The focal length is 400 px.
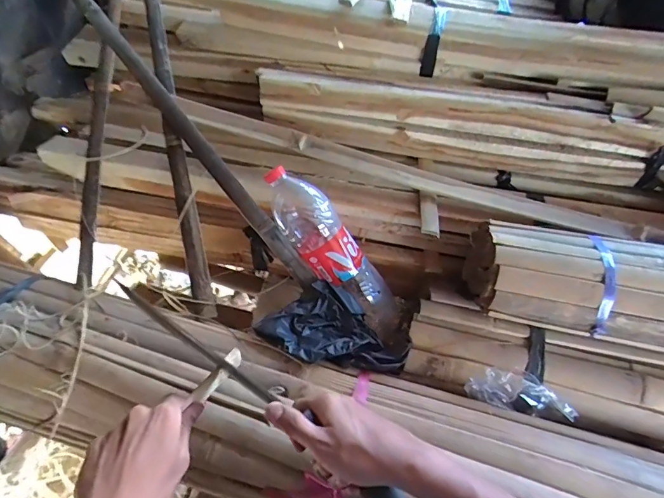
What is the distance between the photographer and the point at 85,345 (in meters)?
0.516

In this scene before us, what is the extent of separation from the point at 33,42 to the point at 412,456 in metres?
0.986

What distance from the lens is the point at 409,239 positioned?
68.2cm

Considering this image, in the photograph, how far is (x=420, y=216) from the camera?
2.015ft

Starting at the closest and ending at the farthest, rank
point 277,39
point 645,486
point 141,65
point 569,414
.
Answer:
point 645,486 → point 569,414 → point 141,65 → point 277,39

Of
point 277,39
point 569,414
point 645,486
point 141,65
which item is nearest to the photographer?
point 645,486

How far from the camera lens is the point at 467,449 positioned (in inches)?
18.06

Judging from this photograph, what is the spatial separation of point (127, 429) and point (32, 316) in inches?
11.13

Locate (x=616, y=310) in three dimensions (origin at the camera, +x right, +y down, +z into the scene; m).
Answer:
(0.355, 0.077, 0.499)

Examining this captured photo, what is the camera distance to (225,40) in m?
0.779

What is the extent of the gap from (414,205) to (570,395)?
0.340m

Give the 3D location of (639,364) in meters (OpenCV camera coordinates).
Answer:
(0.413, 0.155, 0.537)

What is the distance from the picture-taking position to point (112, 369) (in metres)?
0.503

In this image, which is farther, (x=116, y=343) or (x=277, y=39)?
(x=277, y=39)

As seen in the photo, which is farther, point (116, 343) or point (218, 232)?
point (218, 232)

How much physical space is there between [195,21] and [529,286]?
75.4 cm

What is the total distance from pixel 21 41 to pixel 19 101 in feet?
0.392

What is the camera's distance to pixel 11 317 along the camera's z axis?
1.748 ft

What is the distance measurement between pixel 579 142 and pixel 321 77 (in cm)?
43.0

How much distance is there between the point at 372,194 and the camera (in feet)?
2.100

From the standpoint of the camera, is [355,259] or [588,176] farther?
[588,176]

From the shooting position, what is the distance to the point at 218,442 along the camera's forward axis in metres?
0.470

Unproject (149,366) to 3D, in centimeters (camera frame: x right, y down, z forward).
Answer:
(-23.1, 14.9, 50.7)
